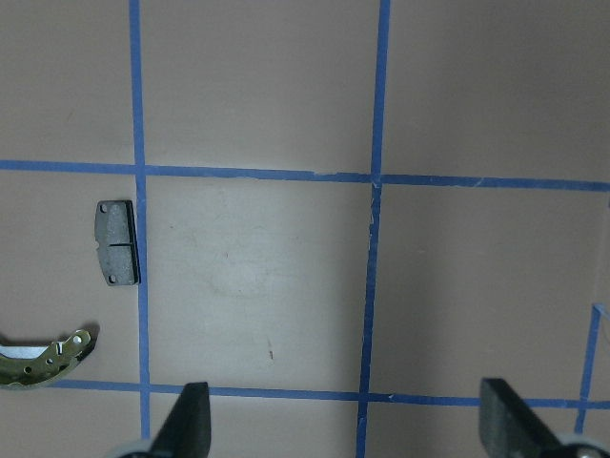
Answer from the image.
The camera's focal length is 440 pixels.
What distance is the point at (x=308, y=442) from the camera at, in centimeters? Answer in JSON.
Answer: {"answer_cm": 49.6}
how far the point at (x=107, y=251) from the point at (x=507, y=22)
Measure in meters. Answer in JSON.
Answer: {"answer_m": 0.458}
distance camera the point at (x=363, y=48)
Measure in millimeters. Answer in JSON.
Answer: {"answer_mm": 429}
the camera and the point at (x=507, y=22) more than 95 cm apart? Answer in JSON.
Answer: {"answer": false}
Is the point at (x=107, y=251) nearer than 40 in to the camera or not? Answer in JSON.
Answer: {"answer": true}
